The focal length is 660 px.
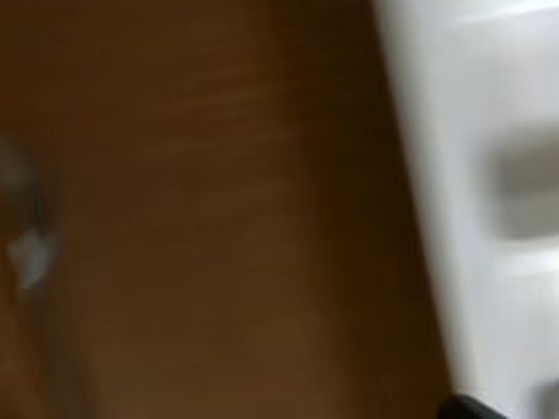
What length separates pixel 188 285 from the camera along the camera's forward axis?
0.942 feet

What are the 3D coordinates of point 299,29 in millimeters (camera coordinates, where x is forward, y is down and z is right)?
(290, -78, 8)

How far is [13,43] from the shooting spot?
0.950ft

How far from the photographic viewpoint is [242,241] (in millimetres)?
288

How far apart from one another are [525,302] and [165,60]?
0.593 ft

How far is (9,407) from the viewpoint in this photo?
285 millimetres

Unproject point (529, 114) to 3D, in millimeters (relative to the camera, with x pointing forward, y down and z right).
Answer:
(287, -39, 99)

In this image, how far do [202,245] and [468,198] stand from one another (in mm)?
111

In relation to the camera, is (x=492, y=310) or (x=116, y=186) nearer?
(x=492, y=310)

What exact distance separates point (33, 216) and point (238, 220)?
0.093m

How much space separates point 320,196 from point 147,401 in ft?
0.383

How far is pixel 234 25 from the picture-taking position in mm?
290

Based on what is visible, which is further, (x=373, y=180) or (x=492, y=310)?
(x=373, y=180)

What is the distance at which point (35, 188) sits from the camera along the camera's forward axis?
288 mm

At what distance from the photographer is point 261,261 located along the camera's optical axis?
0.287 meters

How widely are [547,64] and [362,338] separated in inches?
5.32

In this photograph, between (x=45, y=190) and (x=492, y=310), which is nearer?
(x=492, y=310)

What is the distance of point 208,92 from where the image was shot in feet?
0.949

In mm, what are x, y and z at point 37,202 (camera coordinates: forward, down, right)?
(288, -3, -110)

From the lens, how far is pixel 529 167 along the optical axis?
28.6 cm

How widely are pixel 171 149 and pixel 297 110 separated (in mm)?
57
